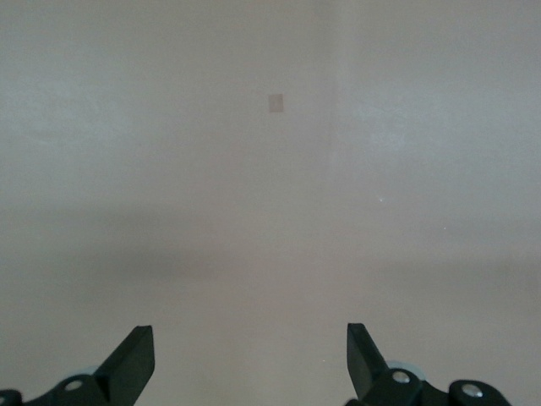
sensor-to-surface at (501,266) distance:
0.60 metres
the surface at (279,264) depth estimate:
0.58 metres
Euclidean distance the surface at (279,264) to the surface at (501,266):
0.41 metres
